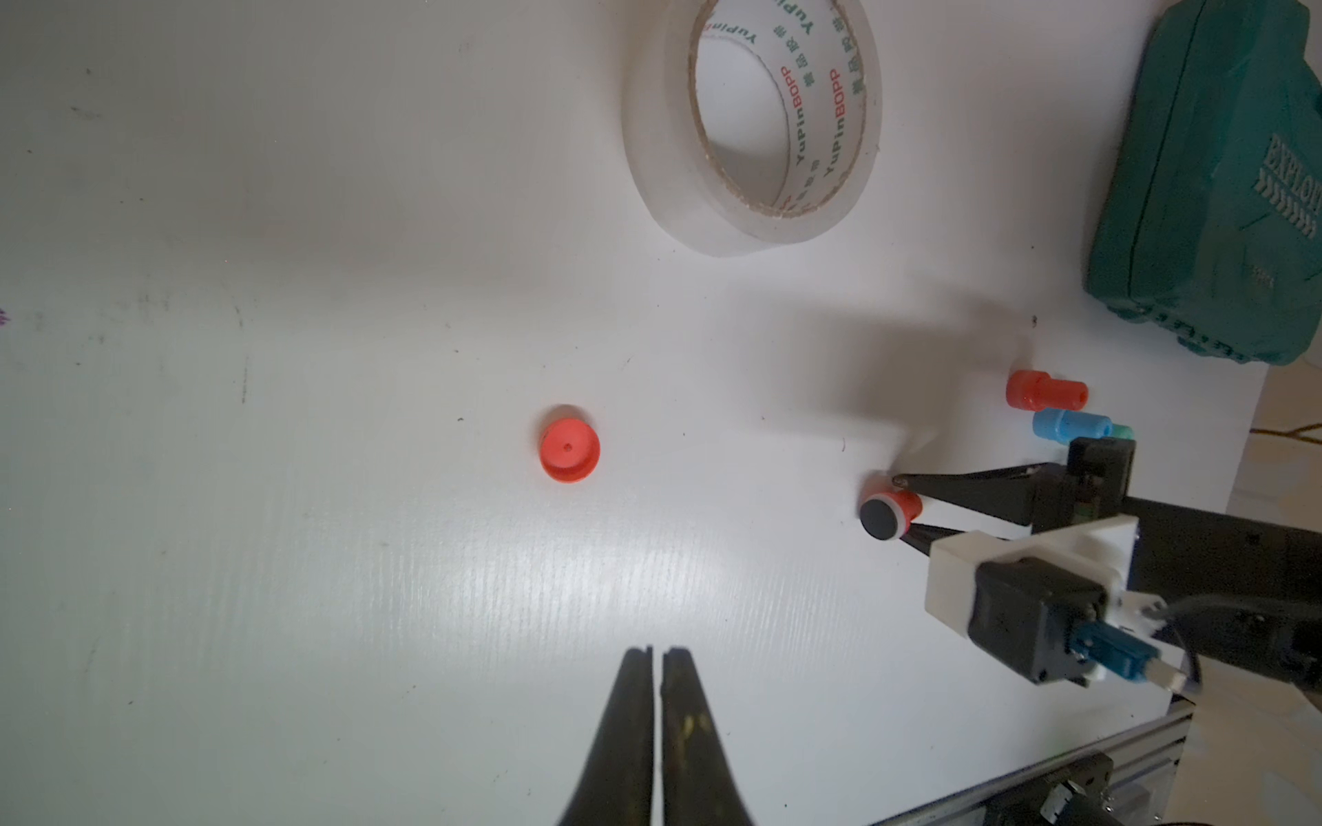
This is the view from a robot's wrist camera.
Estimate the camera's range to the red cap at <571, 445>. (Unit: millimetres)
204 millimetres
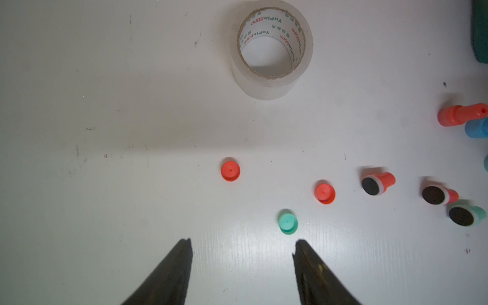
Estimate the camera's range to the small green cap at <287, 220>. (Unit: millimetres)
234 millimetres
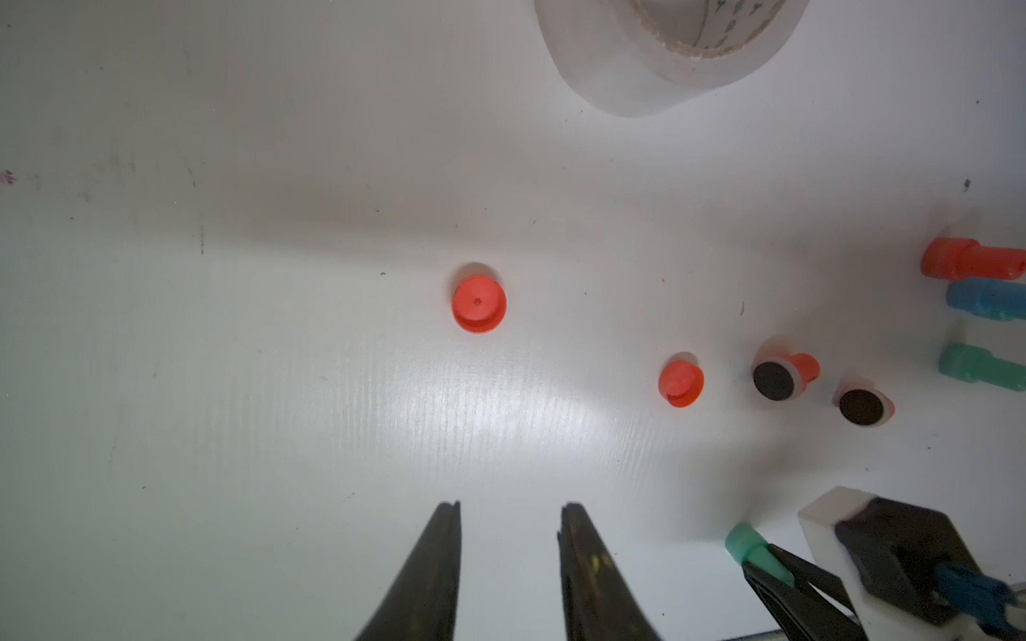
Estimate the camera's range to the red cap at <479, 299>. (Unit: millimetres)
174 millimetres
